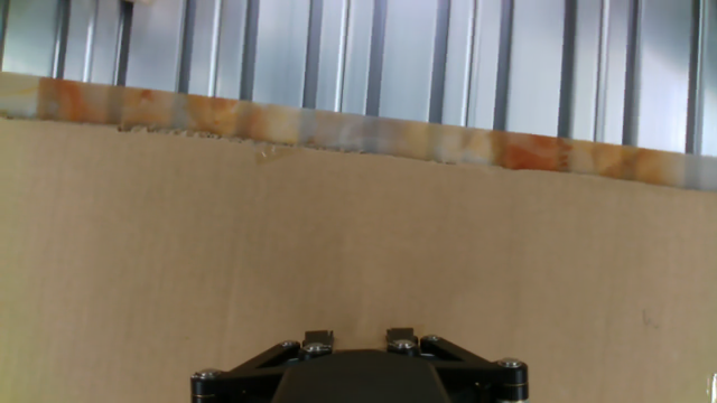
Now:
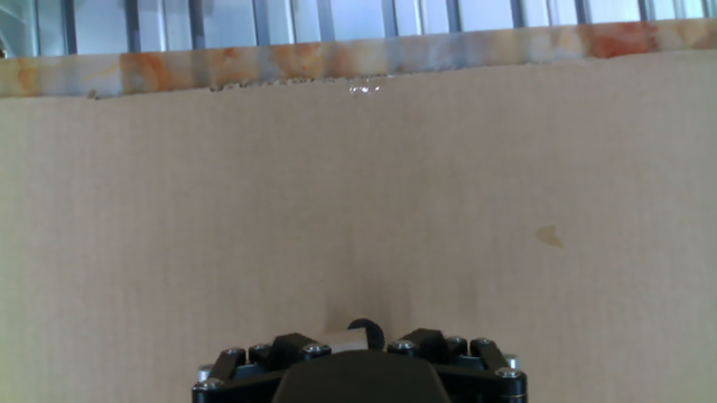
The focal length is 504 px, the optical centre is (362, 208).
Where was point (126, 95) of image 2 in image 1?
[37, 119]
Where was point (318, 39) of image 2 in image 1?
[236, 97]
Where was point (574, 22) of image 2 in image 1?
[489, 127]
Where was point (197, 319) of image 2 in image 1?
[59, 351]
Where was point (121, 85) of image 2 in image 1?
[36, 108]
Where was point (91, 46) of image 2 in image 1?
[14, 65]
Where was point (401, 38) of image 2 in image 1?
[317, 111]
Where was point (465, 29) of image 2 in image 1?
[381, 115]
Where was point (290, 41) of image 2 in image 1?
[209, 94]
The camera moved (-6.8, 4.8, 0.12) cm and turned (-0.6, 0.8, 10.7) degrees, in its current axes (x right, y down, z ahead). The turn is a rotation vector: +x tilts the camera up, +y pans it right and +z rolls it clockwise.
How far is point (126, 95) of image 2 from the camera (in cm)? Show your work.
Match in image 1: (37, 119)
Lens distortion: small
Corrected for the turn = (37, 119) rotated by (0.6, -0.8, -10.7) degrees = (15, 176)
Shift in x = 15 - 126 = -111 px
Pixels from centre = 15 - 362 = -347 px
Depth = (focal length × move right - pixels from centre × move ahead) / shift = (504 × (-6.8) - (-347) × 0.12) / (-111) = (-3427.2 - (-41.64)) / (-111) = -3385.56 / (-111) = 30.5 cm
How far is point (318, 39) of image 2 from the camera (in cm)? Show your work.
Match in image 1: (236, 97)
Lens distortion: small
Corrected for the turn = (236, 97) rotated by (0.6, -0.8, -10.7) degrees = (209, 117)
Shift in x = 209 - 318 = -109 px
Pixels from centre = 209 - 362 = -153 px
Depth = (focal length × move right - pixels from centre × move ahead) / shift = (504 × (-6.8) - (-153) × 0.12) / (-109) = (-3427.2 - (-18.36)) / (-109) = -3408.84 / (-109) = 31.3 cm
